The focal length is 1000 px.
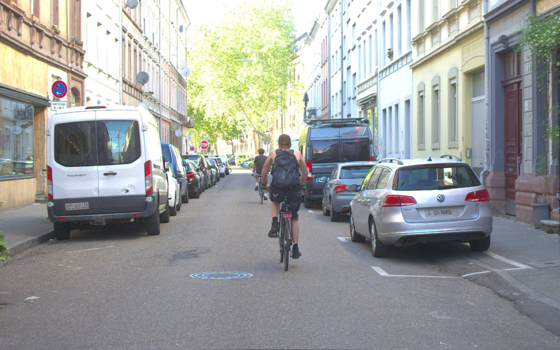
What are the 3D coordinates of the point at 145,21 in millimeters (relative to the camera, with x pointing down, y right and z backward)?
(-8310, -7420, -55823)

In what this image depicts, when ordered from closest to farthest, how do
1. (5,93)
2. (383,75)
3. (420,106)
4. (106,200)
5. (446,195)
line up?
(446,195) < (106,200) < (5,93) < (420,106) < (383,75)

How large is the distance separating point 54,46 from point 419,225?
1913 cm

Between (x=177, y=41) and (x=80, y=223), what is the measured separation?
59.6 meters

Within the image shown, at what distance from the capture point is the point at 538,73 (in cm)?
2006

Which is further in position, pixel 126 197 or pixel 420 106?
pixel 420 106

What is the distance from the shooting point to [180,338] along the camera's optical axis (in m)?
8.27

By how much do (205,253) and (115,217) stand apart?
138 inches

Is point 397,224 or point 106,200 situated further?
point 106,200

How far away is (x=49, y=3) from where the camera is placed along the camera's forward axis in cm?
3008

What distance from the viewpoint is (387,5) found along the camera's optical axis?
43065 millimetres

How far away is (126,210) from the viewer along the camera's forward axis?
1849 centimetres

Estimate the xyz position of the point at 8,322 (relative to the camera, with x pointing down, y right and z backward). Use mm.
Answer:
(1409, -2532, -9372)

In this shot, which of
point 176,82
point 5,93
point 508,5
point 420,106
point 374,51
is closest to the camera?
point 508,5

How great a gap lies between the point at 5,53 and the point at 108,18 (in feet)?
56.3

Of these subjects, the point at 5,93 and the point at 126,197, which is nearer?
the point at 126,197

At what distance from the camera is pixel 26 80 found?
2671cm

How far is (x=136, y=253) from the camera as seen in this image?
15.8 meters

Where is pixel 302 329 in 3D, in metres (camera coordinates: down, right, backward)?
(1.37, 0.21, -8.74)

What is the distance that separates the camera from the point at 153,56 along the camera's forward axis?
59.4 metres

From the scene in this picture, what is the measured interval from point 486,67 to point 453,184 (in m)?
10.8

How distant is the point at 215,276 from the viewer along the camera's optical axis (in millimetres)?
12220

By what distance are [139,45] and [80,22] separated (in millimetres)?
17684
